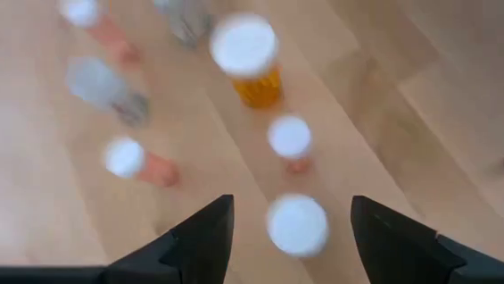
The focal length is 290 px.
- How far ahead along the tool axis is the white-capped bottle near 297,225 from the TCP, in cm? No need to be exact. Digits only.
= 4
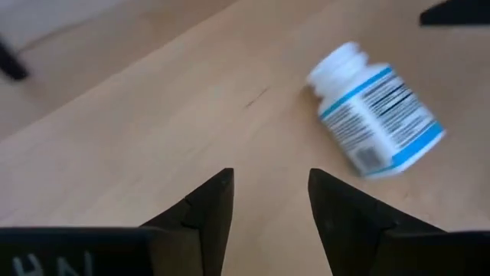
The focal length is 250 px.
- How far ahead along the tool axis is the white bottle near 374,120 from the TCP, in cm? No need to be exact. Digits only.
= 4
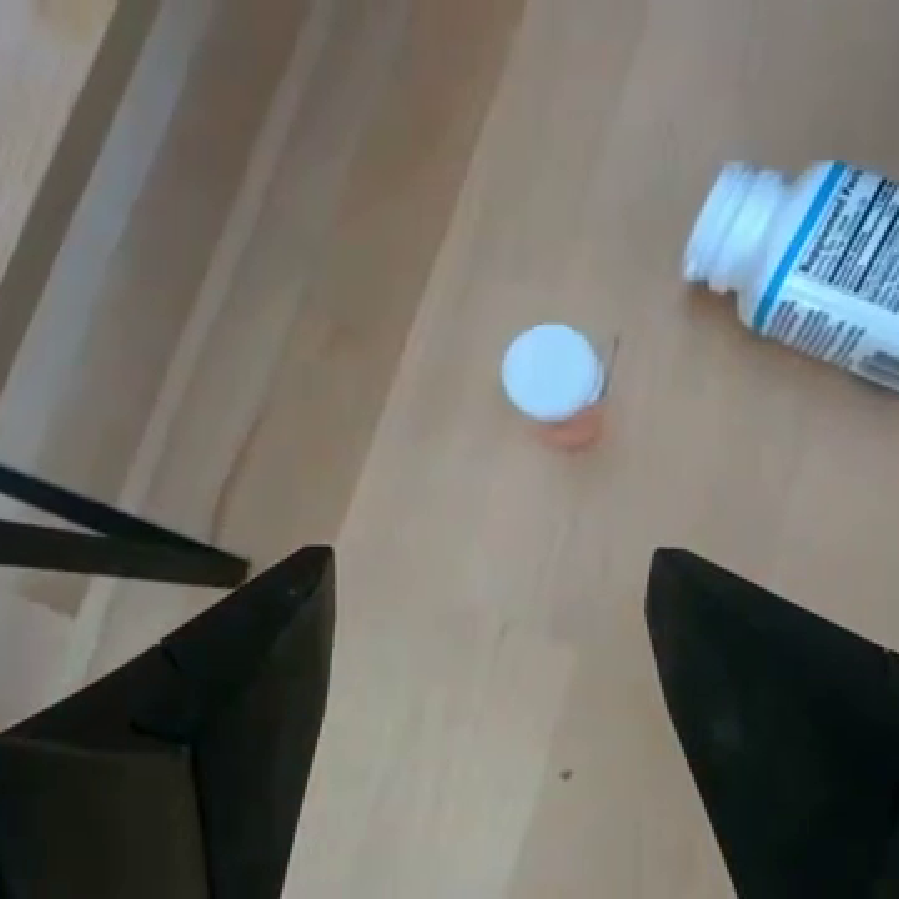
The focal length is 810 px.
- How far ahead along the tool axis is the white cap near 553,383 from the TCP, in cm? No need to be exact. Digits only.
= 12
